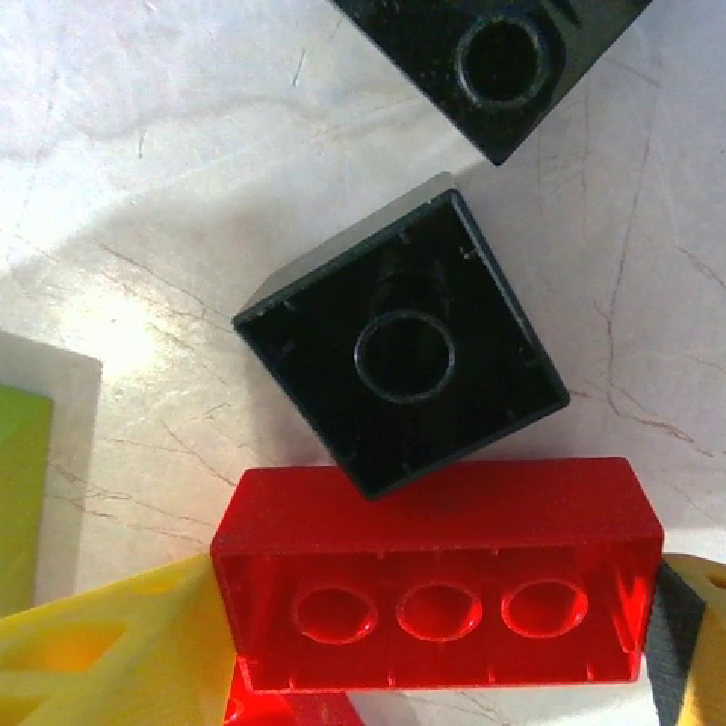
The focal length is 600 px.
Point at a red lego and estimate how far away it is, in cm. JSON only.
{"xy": [496, 573], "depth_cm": 8.9}
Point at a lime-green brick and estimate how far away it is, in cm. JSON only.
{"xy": [3, 422], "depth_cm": 9.4}
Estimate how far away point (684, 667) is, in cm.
7.7
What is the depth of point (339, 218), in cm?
9.0
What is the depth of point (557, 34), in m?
0.062
